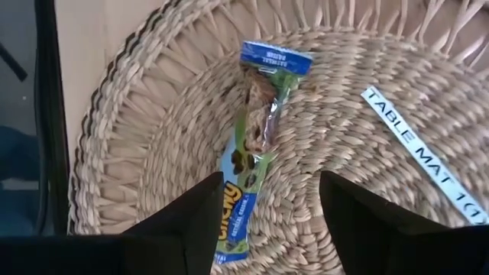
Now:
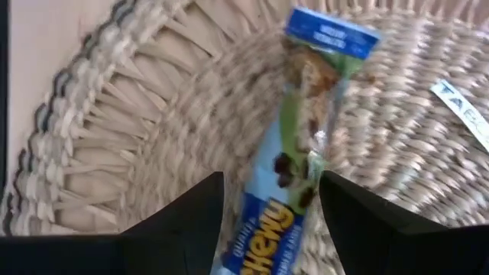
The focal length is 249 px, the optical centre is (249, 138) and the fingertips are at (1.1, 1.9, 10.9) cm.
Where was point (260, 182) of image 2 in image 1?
[223, 170]
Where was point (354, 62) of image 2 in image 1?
[294, 78]
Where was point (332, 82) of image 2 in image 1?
[272, 97]
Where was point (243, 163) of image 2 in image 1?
[219, 155]
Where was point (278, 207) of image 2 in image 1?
[231, 187]
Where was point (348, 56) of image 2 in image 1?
[287, 75]
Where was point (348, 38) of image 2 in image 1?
[288, 60]
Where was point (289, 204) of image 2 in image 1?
[238, 185]
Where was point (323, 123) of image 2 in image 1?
[263, 129]
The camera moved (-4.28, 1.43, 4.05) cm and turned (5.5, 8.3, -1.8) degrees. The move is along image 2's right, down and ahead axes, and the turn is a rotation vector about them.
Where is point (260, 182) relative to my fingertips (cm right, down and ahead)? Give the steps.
In image 1: (223, 170)
Lens distortion: small
With the camera's turn undone = (223, 170) rotated by (-5.5, -8.3, 1.8) degrees = (183, 194)
Shift in x = 183 - 260 = -77 px
Pixels from centre = 183 - 249 = -66 px
Depth = (focal length · move right - pixels from centre · move ahead) / shift = (249 · (-4.28) - (-66) · 4.05) / (-77) = (-1065.72 - (-267.3)) / (-77) = -798.42 / (-77) = 10.4 cm
Right of the camera = (x - centre x) · depth / focal length = (260 - 249) · 10.4 / 249 = 0.5 cm
Down from the camera = (y - centre y) · depth / focal length = (182 - 138) · 10.4 / 249 = 1.8 cm
Offset = (right, down, depth) - fingertips = (0.5, 1.8, 10.4) - (1.1, 1.9, 10.9) = (-0.6, -0.1, -0.5) cm
If I closed now, would that point be between the fingertips? yes
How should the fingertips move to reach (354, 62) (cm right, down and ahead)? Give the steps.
In image 1: (294, 78)
Lens distortion: small
With the camera's turn undone = (294, 78) rotated by (-5.5, -8.3, 1.8) degrees = (258, 104)
Shift in x = 258 - 354 = -96 px
Pixels from centre = 258 - 249 = 9 px
Depth = (focal length · move right - pixels from centre · move ahead) / shift = (249 · (-4.28) - 9 · 4.05) / (-96) = (-1065.72 - 36.45) / (-96) = -1102.17 / (-96) = 11.5 cm
Right of the camera = (x - centre x) · depth / focal length = (354 - 249) · 11.5 / 249 = 4.8 cm
Down from the camera = (y - centre y) · depth / focal length = (62 - 138) · 11.5 / 249 = -3.5 cm
Offset = (right, down, depth) - fingertips = (4.8, -3.5, 11.5) - (1.1, 1.9, 10.9) = (3.7, -5.4, 0.6) cm
If I closed now, would that point be between the fingertips? no
